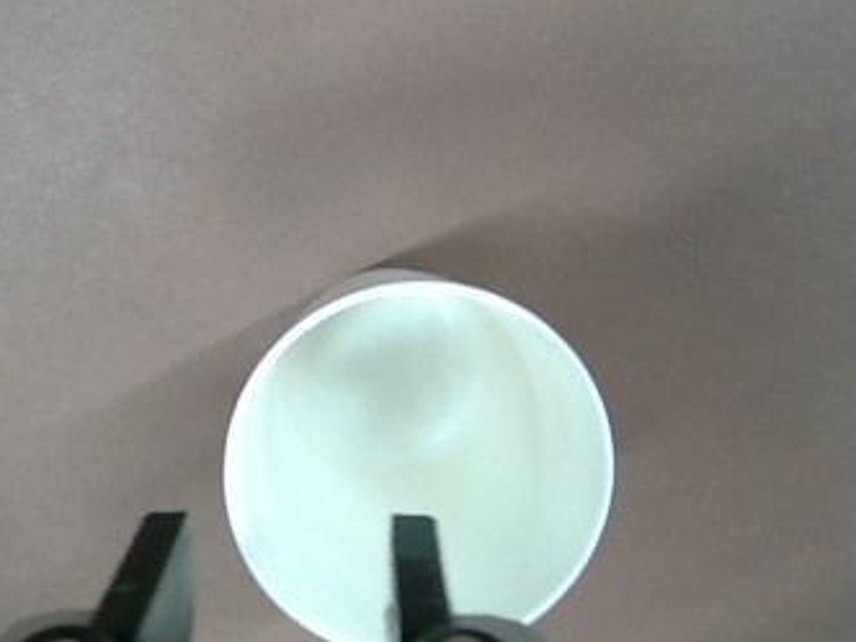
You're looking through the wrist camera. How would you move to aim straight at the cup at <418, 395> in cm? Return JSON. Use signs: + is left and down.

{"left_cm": -3.0, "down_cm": -0.5}

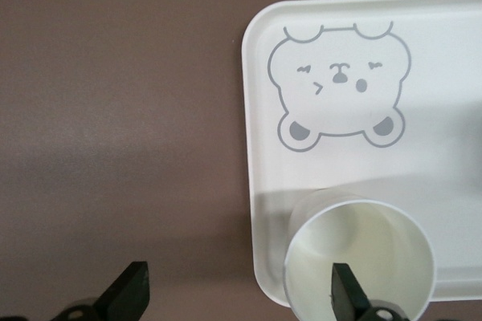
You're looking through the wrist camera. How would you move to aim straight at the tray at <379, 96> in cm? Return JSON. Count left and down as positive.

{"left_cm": -9.8, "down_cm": -10.5}

